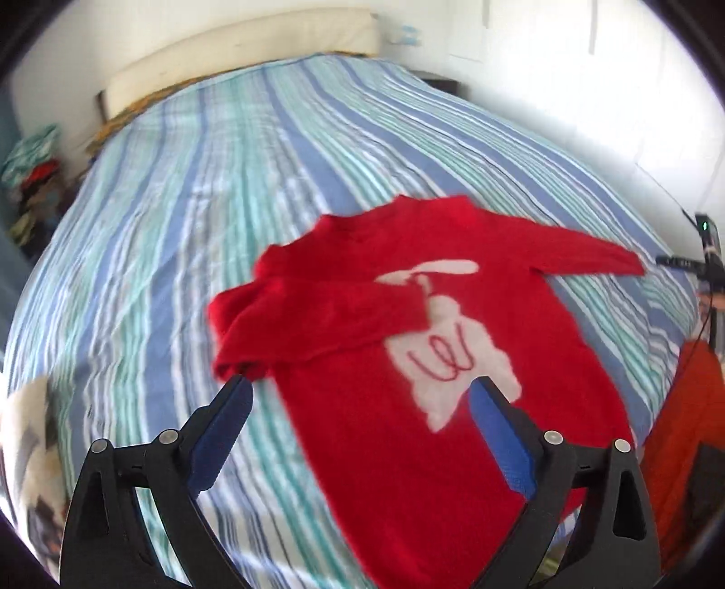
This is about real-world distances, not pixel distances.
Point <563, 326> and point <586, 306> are 0.079 meters apart.
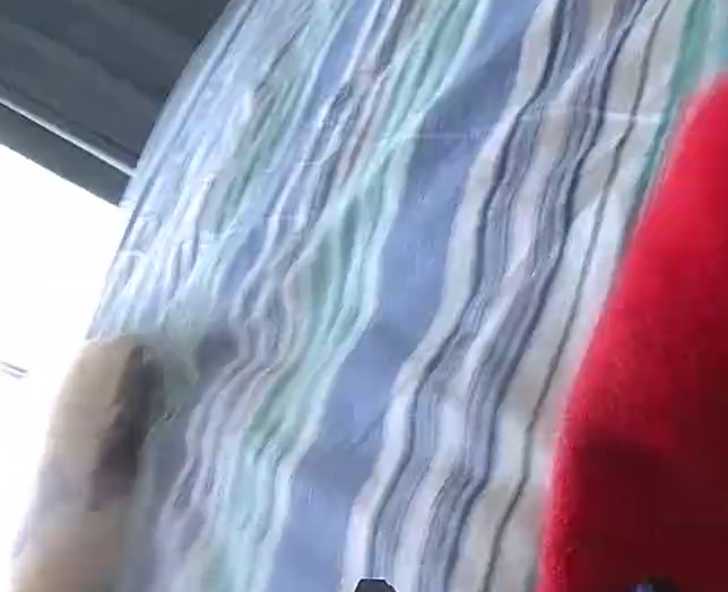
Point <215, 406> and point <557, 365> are 0.226 meters apart.
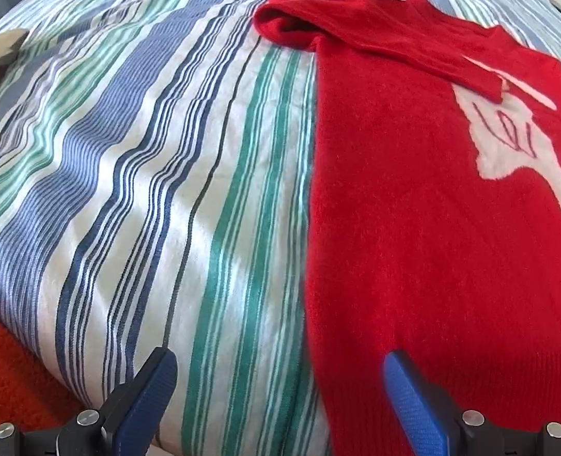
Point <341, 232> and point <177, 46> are 0.237 meters apart.
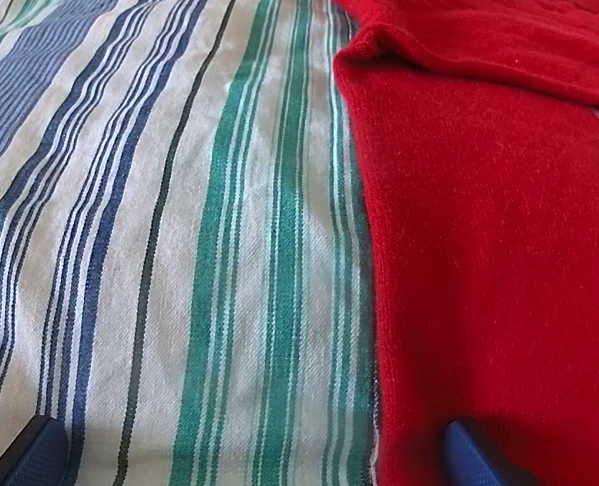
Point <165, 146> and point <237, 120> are 0.025 meters apart.
